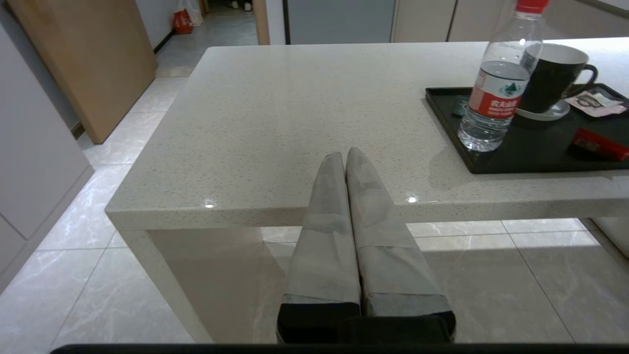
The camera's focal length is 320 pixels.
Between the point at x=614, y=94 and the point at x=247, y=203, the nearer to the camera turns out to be the point at x=247, y=203.
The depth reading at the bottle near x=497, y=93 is 0.437 m.
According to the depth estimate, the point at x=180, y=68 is 3.185 m from the camera.
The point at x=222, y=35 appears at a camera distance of 3.932 m.
